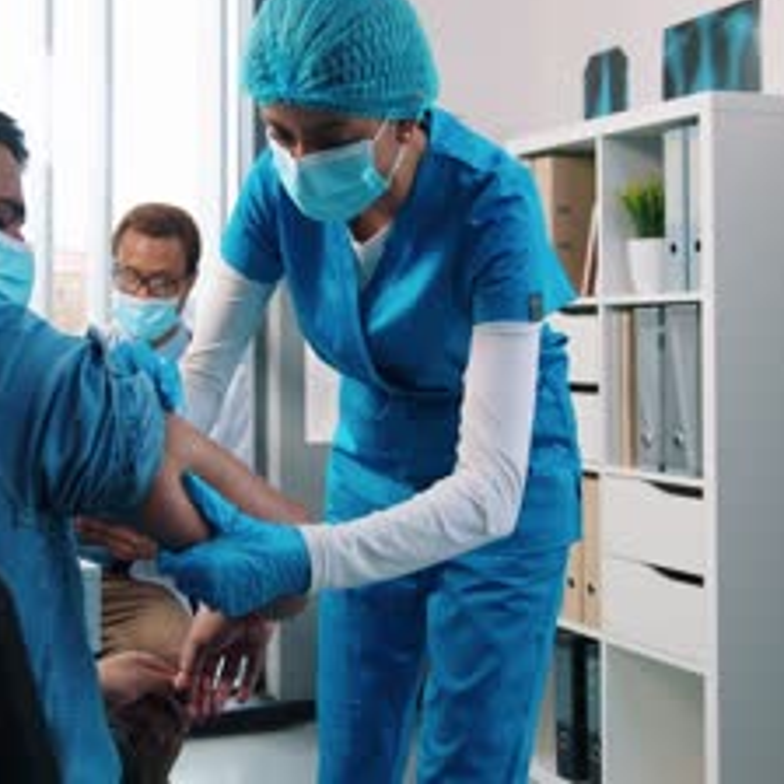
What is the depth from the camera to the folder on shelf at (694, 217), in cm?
221.7
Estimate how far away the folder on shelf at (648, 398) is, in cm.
232.2
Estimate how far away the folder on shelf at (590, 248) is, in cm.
252.0
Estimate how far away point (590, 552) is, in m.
2.498
